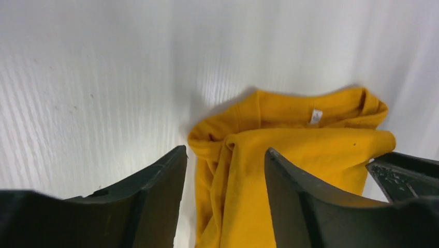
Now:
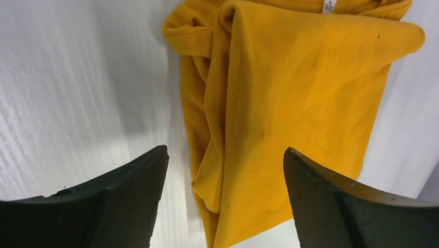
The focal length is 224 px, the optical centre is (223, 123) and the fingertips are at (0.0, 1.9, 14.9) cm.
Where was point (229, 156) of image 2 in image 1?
[224, 234]
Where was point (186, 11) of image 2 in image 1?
[205, 127]
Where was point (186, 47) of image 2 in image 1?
[202, 154]
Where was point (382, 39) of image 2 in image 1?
[357, 145]
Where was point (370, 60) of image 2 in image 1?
[347, 161]
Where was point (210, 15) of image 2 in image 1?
[221, 131]
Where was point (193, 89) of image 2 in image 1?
[204, 177]
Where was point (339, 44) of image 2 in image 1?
[320, 152]
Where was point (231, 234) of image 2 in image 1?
out of view
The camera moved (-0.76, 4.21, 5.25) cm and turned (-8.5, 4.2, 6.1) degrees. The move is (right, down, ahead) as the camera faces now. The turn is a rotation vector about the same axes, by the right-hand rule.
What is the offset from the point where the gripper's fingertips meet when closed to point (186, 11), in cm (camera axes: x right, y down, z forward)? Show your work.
In image 1: (205, 127)
Lens distortion: small
Without the rotation = (205, 127) rotated by (8.5, -4.2, -6.1) degrees = (187, 96)
Disparity in y = 96 - 11 = 85 px
Pixels from centre = 96 - 123 = -27 px
Depth = (focal length * move down - pixels from centre * move ahead) / disparity = (224 * 4.21 - (-27) * 5.25) / 85 = (943.04 - (-141.75)) / 85 = 1084.79 / 85 = 12.8 cm
Right of the camera = (x - centre x) * depth / focal length = (186 - 223) * 12.8 / 224 = -2.1 cm
Down from the camera = (y - centre y) * depth / focal length = (11 - 123) * 12.8 / 224 = -6.4 cm
From the fingertips = (right, down, depth) - fingertips = (-2.1, -6.4, 12.8) - (0.0, 1.9, 14.9) = (-2.1, -8.3, -2.1) cm
Between the fingers? no
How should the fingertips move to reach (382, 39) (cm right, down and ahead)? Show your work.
In image 1: (357, 145)
Lens distortion: small
Without the rotation = (357, 145) rotated by (8.5, -4.2, -6.1) degrees = (336, 99)
Disparity in y = 99 - 39 = 60 px
Pixels from centre = 99 - 123 = -24 px
Depth = (focal length * move down - pixels from centre * move ahead) / disparity = (224 * 4.21 - (-24) * 5.25) / 60 = (943.04 - (-126)) / 60 = 1069.04 / 60 = 17.8 cm
Right of the camera ≈ 12.9 cm
Down from the camera ≈ -6.9 cm
From the fingertips = (right, down, depth) - fingertips = (12.9, -6.9, 17.8) - (0.0, 1.9, 14.9) = (12.9, -8.8, 2.9) cm
Between the fingers? no
